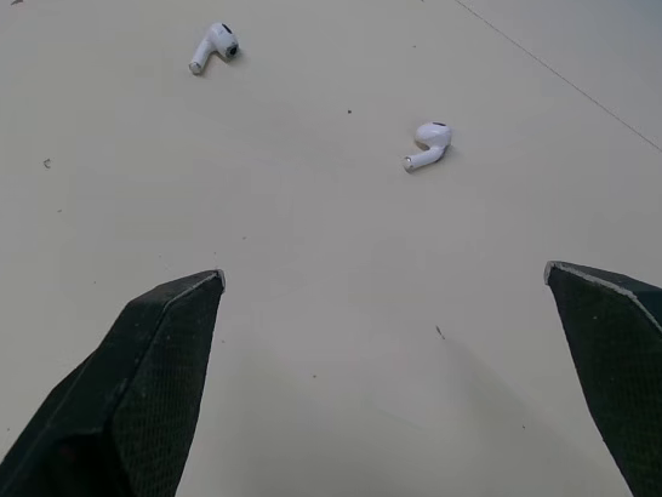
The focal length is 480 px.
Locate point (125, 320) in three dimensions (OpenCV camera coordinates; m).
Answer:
(-0.032, 0.011, 0.074)

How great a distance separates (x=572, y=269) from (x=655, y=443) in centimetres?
3.6

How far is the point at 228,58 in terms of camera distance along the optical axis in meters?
0.24

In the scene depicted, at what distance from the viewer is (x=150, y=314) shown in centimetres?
7.5

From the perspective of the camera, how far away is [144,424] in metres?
0.07

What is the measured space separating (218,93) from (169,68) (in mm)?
29

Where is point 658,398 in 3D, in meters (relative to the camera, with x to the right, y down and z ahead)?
(0.047, 0.021, 0.066)

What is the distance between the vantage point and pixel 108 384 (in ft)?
0.20

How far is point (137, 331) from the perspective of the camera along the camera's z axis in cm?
7.1

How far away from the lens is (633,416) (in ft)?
0.23

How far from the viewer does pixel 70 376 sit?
0.216 feet

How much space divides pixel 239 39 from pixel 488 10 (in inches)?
6.90

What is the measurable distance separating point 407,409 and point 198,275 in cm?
8.4

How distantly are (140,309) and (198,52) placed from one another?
7.19 inches

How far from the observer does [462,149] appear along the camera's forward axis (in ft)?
0.79

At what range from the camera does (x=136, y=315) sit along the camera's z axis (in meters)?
0.07

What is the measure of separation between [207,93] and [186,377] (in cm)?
18.3

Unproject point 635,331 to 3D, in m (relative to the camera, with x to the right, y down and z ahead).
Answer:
(0.047, 0.013, 0.071)
